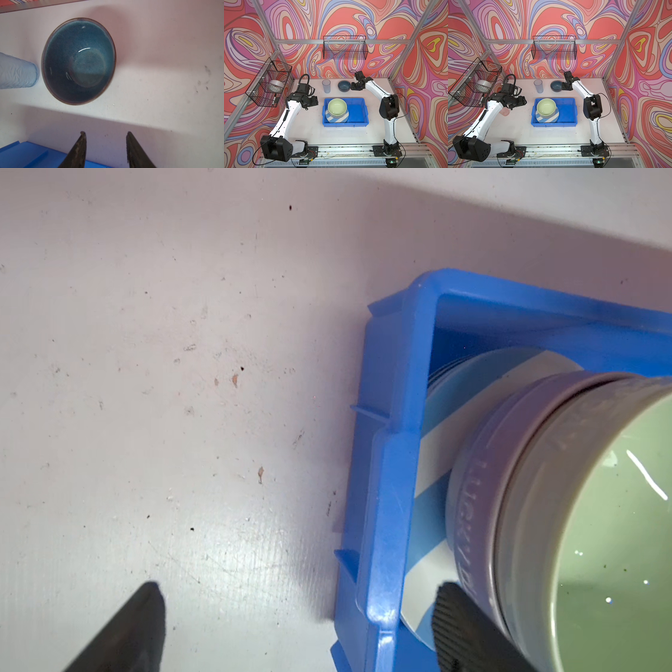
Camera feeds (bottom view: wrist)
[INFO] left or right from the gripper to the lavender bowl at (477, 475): right
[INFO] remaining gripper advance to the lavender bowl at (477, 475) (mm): 95
